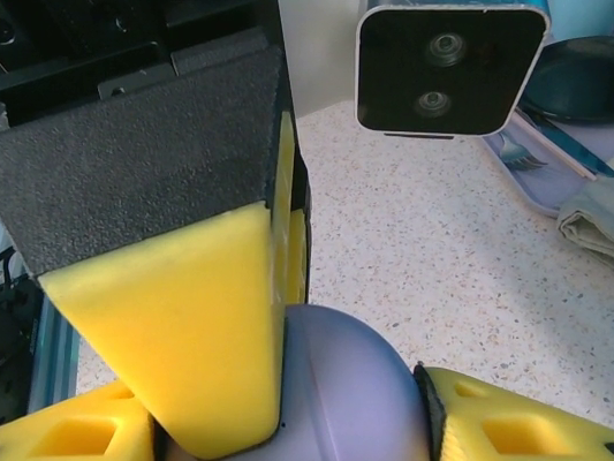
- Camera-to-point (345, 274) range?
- ~0.423m
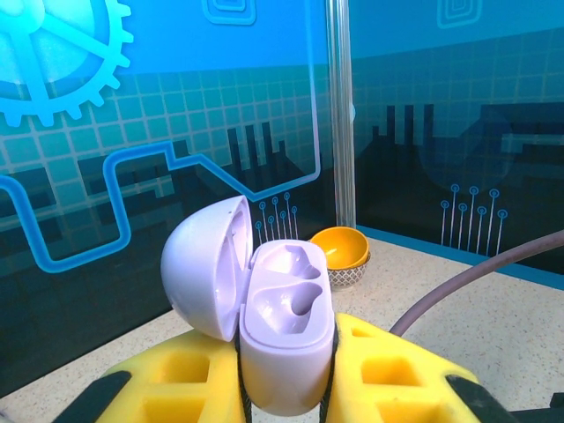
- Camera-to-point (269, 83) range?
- ~0.699m
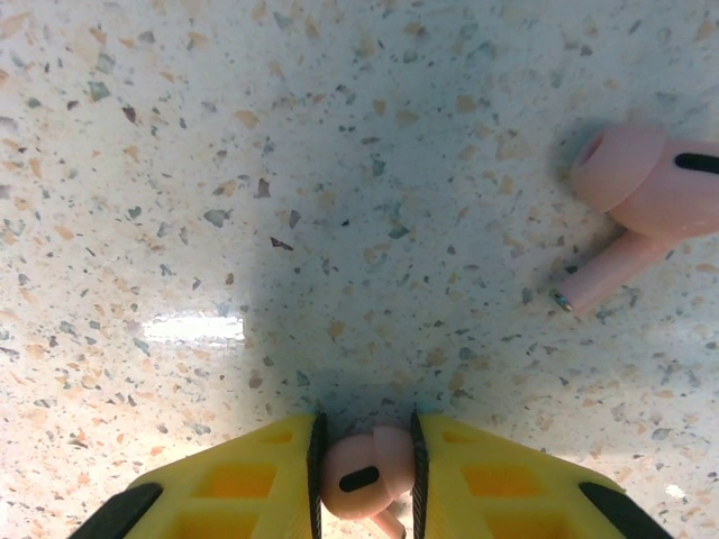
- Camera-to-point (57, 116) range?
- ~0.071m
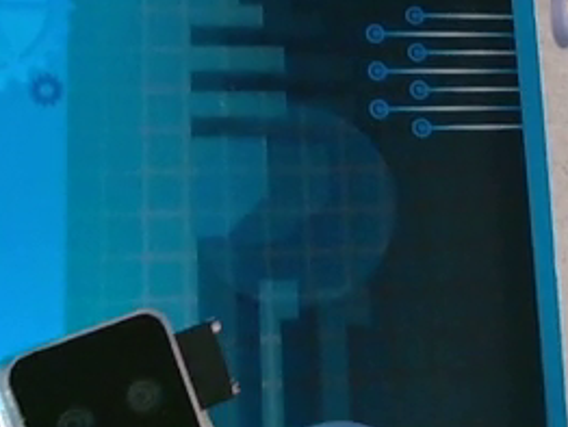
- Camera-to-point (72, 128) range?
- ~0.770m
